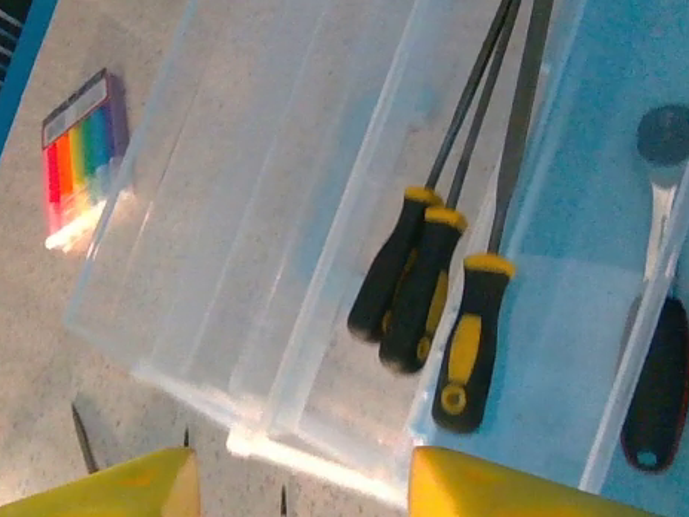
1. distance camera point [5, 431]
Approximately 17.9 in.
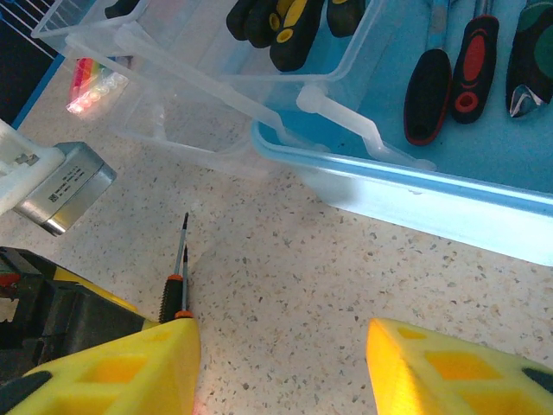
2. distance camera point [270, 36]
Approximately 6.6 in.
